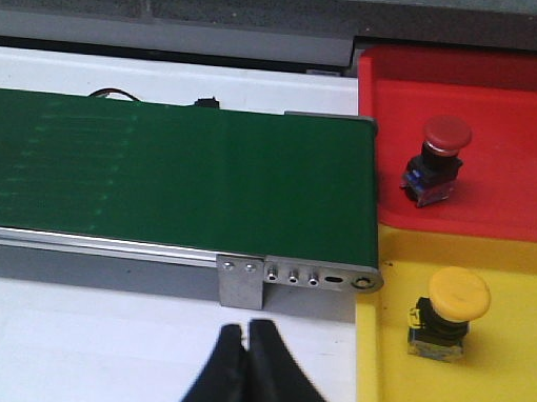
Question: Would a 200 mm advance of the TCP along its approach vector fall short of the red tray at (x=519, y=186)?
Answer: Yes.

Question: How far from the camera would you say the yellow button at (x=459, y=294) is?
Answer: 326 mm.

Question: Is the red button at (x=448, y=133) beyond where the jaws end up after a 200 mm advance along their pointing direction?
Answer: Yes.

Question: Estimate the left/right move needed to align the gripper with the yellow button at (x=459, y=294).
Answer: 130 mm right.

